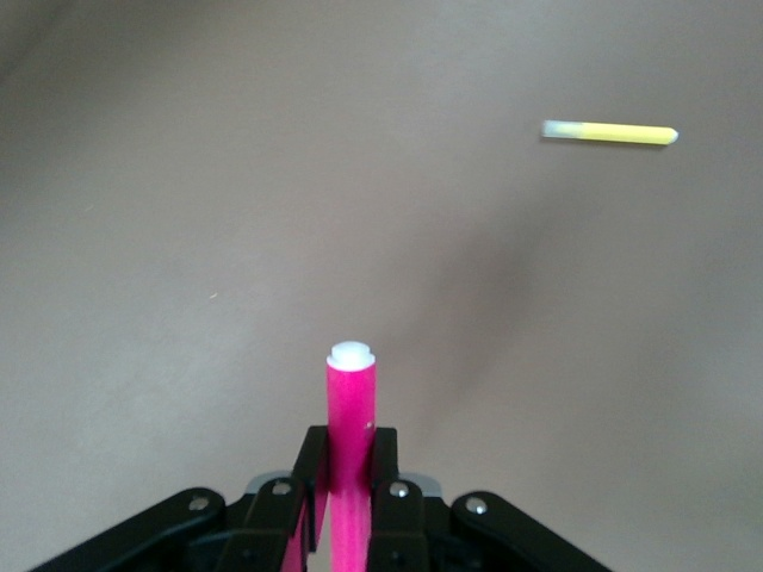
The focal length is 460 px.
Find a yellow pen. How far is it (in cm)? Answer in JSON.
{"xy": [560, 130], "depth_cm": 44.4}
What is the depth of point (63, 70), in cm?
40.0
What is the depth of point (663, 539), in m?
0.47
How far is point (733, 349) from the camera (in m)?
0.47
